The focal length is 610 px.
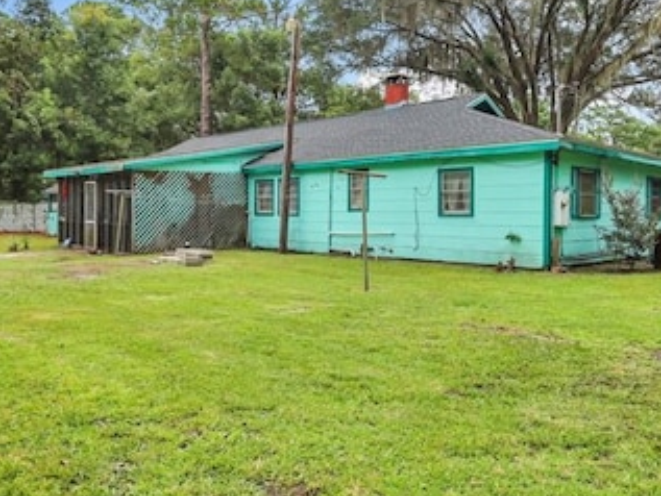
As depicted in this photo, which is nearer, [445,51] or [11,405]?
[11,405]

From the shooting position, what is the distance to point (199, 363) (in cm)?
416

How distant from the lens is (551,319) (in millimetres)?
5719

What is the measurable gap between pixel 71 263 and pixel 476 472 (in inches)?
378

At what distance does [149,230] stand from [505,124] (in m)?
7.60

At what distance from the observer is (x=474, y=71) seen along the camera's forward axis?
21157 millimetres

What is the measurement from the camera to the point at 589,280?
29.1 feet

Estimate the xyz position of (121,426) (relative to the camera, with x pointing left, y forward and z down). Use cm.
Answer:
(103, 305, 88)

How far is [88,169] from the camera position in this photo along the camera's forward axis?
1410cm

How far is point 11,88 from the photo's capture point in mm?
22623

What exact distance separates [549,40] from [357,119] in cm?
872

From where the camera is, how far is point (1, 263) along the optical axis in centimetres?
1064

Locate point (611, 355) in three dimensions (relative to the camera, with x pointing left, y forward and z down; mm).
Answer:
(-2044, 4454, 770)

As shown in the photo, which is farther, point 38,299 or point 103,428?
point 38,299

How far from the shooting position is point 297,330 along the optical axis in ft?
17.1

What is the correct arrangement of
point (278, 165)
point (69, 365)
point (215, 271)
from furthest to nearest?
1. point (278, 165)
2. point (215, 271)
3. point (69, 365)

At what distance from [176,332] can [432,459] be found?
298cm

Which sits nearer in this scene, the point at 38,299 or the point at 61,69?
the point at 38,299

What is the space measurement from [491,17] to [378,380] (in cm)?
1861

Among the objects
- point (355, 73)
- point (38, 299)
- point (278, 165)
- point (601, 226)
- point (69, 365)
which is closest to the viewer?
point (69, 365)

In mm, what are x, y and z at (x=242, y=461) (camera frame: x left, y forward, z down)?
(379, 2671, 917)

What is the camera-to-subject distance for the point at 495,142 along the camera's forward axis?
1041cm

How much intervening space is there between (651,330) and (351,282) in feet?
13.3
